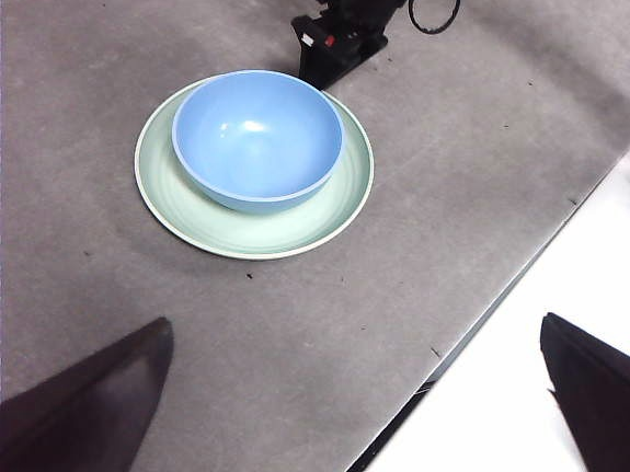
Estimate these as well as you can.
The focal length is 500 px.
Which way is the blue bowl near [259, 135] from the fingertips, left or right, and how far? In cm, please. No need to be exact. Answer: 9 centimetres to the left.
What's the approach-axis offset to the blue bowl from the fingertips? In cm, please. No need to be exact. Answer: Around 35 centimetres.
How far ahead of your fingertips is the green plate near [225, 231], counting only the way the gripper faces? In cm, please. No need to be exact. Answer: Around 27 centimetres.
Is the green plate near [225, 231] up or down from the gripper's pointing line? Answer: Down.
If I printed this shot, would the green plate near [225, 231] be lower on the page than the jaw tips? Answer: No.
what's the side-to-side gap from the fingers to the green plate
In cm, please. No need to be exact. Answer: 11 centimetres to the left.
